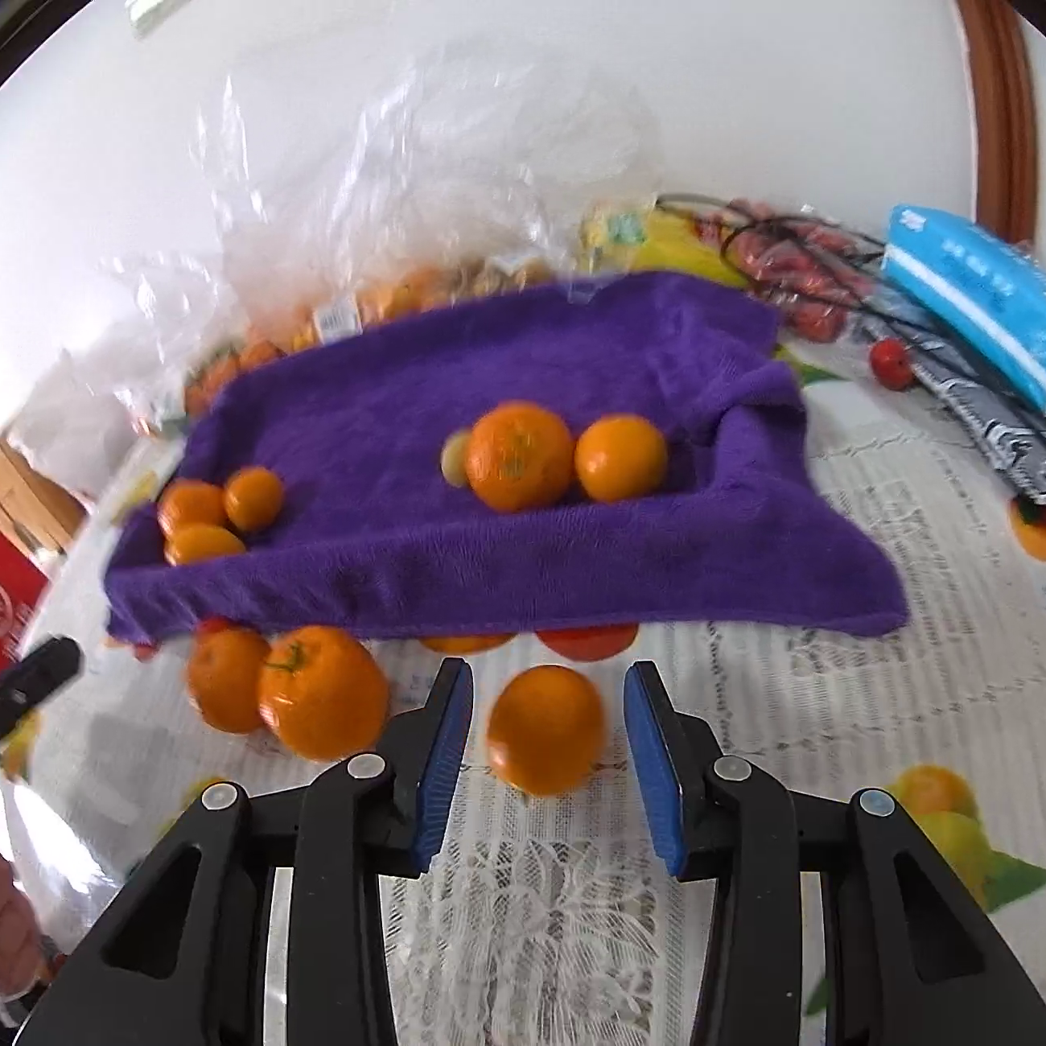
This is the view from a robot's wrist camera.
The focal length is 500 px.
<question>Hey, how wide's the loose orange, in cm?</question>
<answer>I'd estimate 3.2 cm.</answer>
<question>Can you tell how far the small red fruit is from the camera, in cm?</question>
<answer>Roughly 20.1 cm from the viewpoint.</answer>
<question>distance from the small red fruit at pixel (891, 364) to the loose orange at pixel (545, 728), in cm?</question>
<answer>approx 24.4 cm</answer>
